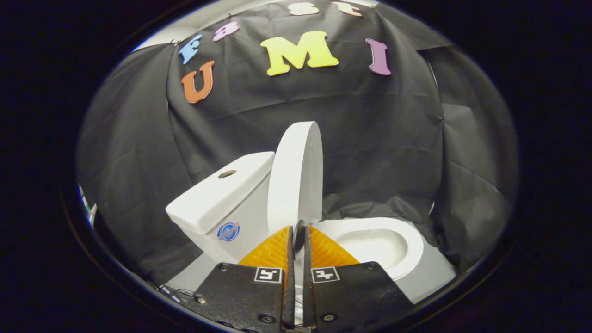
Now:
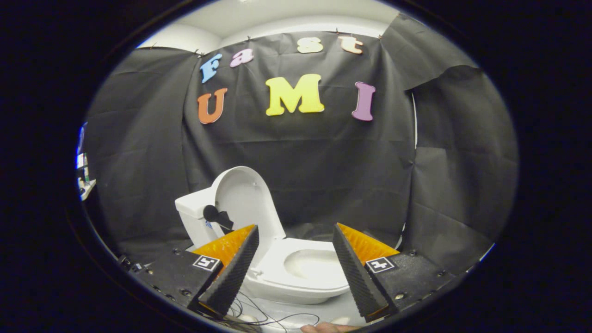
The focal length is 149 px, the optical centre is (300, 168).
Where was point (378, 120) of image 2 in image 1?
[396, 76]
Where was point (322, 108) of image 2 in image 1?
[335, 61]
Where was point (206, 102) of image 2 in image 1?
[191, 81]
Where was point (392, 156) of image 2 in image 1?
[418, 112]
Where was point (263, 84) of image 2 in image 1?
[257, 47]
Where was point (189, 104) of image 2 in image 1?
[173, 89]
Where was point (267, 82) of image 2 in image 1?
[262, 43]
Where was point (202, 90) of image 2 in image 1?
[185, 71]
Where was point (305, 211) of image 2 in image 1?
[331, 181]
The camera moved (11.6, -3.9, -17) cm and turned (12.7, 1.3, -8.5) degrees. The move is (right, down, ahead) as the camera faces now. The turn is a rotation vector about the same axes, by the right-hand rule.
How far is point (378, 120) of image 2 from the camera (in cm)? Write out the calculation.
Match in image 1: (396, 76)
Lens distortion: too large to triangulate
Depth by eye ≈ 85.2 cm
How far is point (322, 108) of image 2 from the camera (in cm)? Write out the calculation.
Match in image 1: (335, 61)
Lens distortion: too large to triangulate
Depth by eye ≈ 90.5 cm
